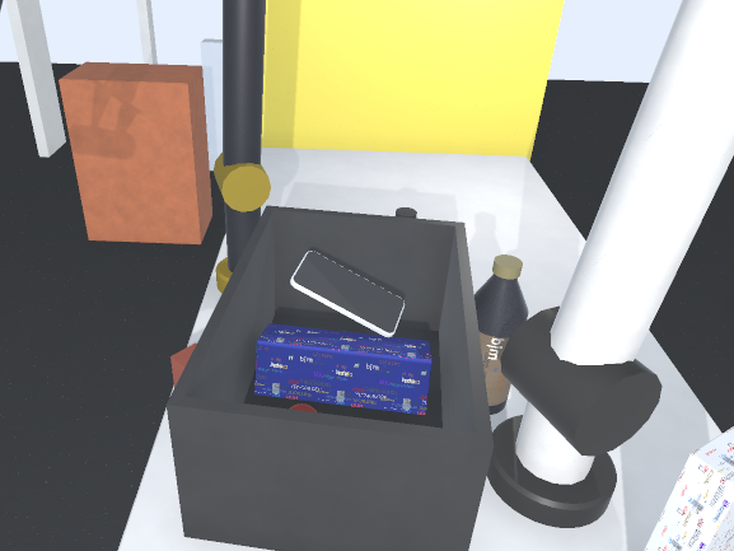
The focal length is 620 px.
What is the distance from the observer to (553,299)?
98.0cm

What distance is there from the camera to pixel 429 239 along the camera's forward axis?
2.653 ft

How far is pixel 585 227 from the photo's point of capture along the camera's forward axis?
274.2cm

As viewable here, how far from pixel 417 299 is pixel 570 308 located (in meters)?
0.32

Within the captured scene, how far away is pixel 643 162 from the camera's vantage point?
48.5 centimetres

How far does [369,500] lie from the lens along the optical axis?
52.8cm

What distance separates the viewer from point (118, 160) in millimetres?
2194

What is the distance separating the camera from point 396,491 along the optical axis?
51.9 centimetres

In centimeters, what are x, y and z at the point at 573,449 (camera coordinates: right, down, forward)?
(19.4, 16.4, 60.5)

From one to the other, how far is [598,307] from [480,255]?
0.55m

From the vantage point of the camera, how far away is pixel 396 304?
2.585ft

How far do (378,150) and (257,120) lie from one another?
2.332ft

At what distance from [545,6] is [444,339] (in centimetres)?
88.9

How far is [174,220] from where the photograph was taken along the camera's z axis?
233.3cm

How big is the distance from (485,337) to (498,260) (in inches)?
3.46

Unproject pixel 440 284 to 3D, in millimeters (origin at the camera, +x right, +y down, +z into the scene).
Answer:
(99, 11, 843)

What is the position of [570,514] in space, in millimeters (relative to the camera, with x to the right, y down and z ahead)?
(194, 228, 613)

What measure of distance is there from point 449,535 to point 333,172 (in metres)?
0.95
